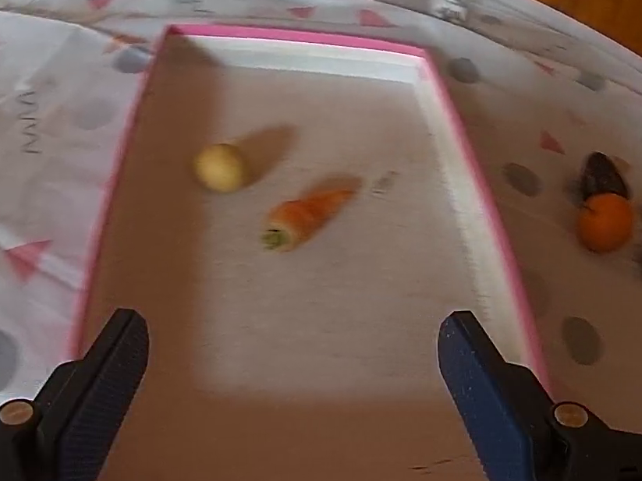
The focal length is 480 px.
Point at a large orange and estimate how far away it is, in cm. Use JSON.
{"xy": [605, 219], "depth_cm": 24.8}
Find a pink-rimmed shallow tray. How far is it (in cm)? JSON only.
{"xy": [293, 408], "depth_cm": 18.0}
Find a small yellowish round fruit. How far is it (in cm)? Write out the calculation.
Pixel: (219, 166)
Edges: (214, 144), (226, 192)
Size in the image = sqrt((226 - 214)^2 + (192 - 144)^2) = 49 px
Physical size: about 2.5 cm
Depth = focal length * physical size / size in the image = 480 * 2.5 / 49 = 24.5 cm
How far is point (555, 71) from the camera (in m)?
0.377
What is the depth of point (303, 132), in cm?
29.1
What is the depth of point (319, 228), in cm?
24.4
